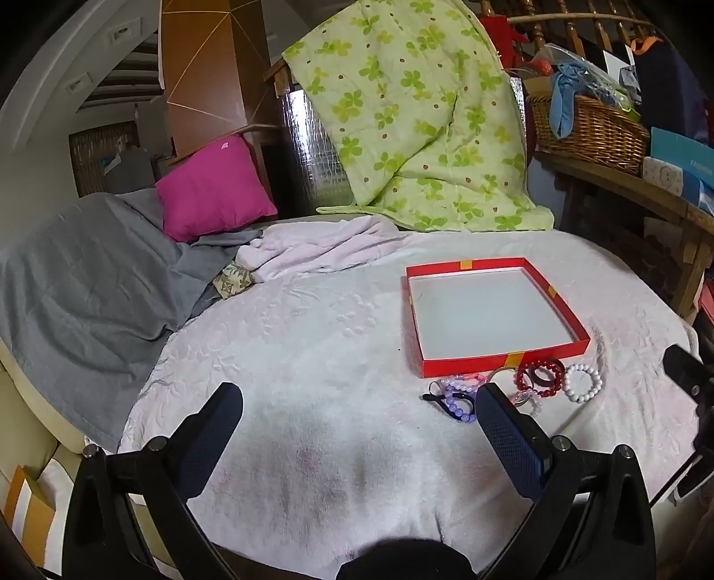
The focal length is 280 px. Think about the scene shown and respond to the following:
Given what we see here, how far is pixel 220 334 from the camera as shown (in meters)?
0.513

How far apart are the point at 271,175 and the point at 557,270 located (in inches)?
40.54

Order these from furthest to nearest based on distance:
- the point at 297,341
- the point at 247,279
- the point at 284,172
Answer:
the point at 284,172 > the point at 247,279 > the point at 297,341

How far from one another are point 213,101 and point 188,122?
0.479 ft

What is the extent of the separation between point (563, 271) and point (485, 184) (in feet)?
1.596

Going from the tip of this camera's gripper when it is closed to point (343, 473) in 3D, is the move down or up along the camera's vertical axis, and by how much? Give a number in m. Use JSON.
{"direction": "down", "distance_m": 0.145}

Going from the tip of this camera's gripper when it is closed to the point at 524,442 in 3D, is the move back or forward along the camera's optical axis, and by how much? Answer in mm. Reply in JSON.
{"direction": "back", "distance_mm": 66}

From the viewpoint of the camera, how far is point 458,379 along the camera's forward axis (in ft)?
1.083

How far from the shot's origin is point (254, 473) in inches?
10.48

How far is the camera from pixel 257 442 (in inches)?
11.78

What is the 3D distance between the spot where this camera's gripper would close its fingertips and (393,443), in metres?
0.190

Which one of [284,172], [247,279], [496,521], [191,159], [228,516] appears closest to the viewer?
[496,521]

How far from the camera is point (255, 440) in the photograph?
302 mm

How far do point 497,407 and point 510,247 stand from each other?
666 mm

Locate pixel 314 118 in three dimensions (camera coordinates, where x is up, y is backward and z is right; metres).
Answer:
(0.782, -0.934, -0.174)

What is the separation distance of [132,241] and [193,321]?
334 mm

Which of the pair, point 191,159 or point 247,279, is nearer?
point 247,279

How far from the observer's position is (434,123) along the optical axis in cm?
81.7

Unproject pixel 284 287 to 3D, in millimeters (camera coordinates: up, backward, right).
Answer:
(44, -637, -171)

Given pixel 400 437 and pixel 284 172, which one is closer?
pixel 400 437

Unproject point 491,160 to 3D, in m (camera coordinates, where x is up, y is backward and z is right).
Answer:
(0.551, -0.842, 0.508)

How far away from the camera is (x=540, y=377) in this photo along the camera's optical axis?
0.296 m

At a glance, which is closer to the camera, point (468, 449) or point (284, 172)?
point (468, 449)

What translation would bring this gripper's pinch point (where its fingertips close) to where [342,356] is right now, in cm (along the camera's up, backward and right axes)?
(-4.0, -27.3, -2.2)

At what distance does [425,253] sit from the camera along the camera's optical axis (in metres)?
0.655

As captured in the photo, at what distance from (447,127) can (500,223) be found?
45.1cm

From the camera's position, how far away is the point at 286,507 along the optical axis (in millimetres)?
232
